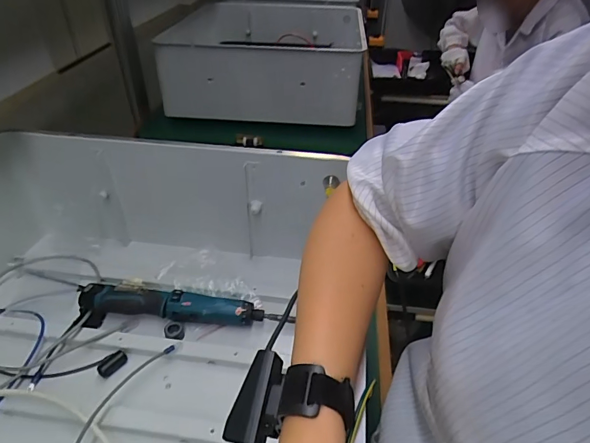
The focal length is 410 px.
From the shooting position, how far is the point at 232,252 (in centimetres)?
80.4

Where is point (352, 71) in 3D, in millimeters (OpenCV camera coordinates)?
(173, -449, 1222)

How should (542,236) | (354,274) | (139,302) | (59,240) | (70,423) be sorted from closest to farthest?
(542,236) → (354,274) → (70,423) → (139,302) → (59,240)

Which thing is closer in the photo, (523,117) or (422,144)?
(523,117)

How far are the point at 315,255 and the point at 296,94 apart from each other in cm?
105.5

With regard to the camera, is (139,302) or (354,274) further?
(139,302)

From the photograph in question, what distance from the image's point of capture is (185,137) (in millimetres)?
1547

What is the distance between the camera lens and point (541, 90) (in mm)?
236

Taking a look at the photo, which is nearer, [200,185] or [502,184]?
[502,184]

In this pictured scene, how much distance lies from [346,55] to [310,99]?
0.187 metres

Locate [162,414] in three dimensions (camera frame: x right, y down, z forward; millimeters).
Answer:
(-172, 250, 530)

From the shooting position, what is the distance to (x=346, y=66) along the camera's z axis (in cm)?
119.8

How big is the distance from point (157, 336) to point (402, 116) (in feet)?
7.152

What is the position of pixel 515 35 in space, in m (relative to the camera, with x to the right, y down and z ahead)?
(0.644, -0.545, 1.192)

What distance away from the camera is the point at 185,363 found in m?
0.598

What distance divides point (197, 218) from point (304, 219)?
0.210 metres

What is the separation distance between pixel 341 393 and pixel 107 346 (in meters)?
0.466

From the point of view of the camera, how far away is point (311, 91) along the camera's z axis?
4.216ft

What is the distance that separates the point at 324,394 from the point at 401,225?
0.478 feet

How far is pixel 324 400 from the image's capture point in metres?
0.282

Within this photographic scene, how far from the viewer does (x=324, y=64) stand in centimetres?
118.2

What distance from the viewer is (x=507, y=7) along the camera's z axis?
1.091m

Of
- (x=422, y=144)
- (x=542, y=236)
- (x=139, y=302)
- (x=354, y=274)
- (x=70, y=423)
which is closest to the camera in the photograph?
(x=542, y=236)
